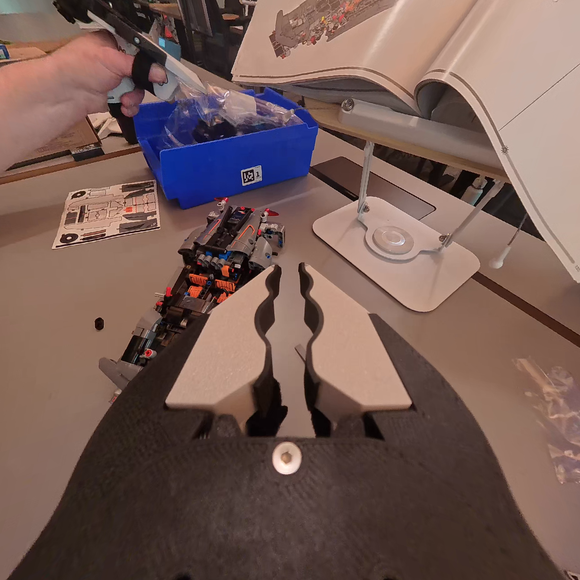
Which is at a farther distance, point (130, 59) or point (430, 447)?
point (130, 59)

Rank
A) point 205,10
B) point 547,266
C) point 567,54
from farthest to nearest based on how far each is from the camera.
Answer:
1. point 205,10
2. point 547,266
3. point 567,54

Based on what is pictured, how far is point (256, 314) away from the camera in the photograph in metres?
0.094

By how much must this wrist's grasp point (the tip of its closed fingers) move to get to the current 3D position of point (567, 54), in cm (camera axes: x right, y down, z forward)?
(19.9, -15.5, 2.3)

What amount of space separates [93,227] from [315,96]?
385 mm

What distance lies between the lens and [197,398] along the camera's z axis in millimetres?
64

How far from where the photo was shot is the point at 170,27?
4.138 metres

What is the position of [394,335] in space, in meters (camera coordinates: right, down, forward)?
(0.037, 0.016, 0.085)

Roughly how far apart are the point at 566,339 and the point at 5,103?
767mm

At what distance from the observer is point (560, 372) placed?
268 mm

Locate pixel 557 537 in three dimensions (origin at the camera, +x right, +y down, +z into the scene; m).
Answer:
(0.207, 0.192, 0.188)

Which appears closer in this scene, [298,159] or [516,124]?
[516,124]

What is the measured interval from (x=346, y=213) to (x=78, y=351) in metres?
0.423

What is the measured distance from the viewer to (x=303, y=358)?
10.62 inches

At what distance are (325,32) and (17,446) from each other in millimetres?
492

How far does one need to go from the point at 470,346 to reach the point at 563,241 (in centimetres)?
14.1

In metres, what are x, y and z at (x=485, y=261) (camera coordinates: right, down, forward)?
(0.299, -0.044, 0.372)

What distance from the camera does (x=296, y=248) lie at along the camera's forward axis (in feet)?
1.246

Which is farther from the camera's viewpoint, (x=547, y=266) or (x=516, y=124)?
(x=547, y=266)

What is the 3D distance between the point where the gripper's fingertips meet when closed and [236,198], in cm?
35.6

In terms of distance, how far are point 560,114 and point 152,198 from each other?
1.724ft

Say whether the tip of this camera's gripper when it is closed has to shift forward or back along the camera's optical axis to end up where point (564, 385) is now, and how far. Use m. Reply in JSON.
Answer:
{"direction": "forward", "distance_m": 0.108}

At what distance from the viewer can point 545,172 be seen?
0.601ft

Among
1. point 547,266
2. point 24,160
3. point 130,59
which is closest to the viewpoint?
point 130,59

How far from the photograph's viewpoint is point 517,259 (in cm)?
37.7

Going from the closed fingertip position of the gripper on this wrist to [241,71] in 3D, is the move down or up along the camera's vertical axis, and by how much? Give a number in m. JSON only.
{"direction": "up", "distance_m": 0.261}

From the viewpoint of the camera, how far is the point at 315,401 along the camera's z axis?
0.248 ft
